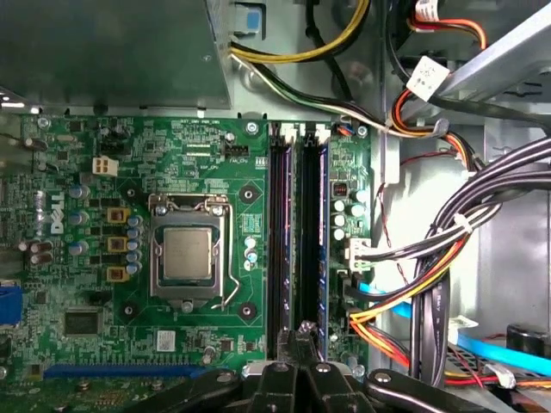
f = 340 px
depth at pixel (287, 254): 21.5 centimeters
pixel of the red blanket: Not in frame
motherboard (x, y): (172, 171)
